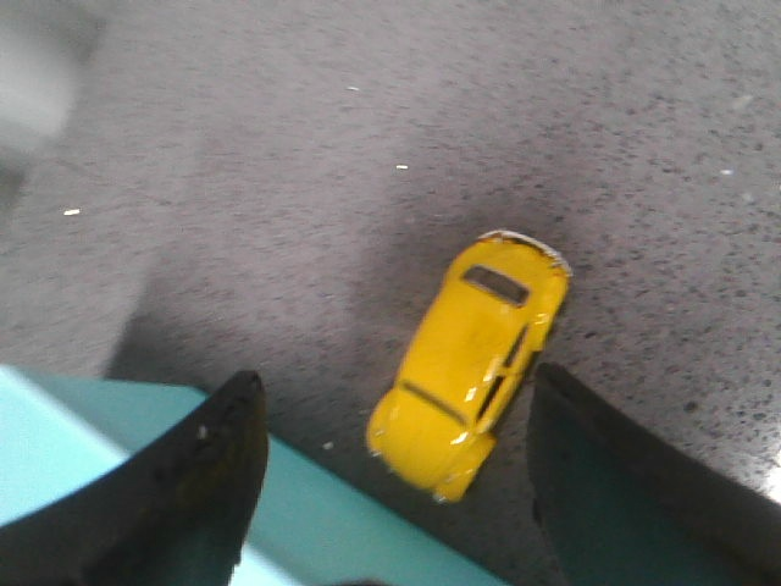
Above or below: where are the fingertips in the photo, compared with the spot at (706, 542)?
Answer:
above
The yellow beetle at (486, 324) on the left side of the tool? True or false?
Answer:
false
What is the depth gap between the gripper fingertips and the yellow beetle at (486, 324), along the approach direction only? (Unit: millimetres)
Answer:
around 97mm
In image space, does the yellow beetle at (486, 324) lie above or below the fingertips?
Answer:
above
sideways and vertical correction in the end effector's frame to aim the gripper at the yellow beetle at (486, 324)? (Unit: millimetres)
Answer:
right 36mm, down 22mm
